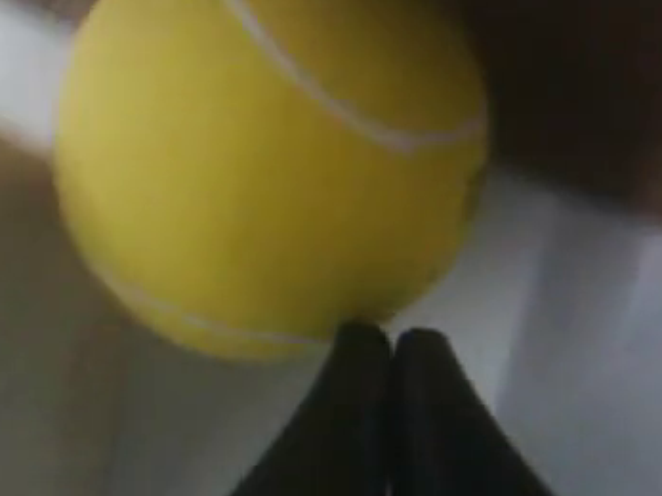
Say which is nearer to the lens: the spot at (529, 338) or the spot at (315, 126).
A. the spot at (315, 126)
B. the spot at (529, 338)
A
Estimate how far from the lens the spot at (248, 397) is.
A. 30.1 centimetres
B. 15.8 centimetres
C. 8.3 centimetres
B
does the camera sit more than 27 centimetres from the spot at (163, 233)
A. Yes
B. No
B
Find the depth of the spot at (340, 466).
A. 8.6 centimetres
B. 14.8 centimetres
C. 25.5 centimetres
A
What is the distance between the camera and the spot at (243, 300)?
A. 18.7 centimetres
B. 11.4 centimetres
B
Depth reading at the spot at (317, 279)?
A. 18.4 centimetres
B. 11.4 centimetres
B
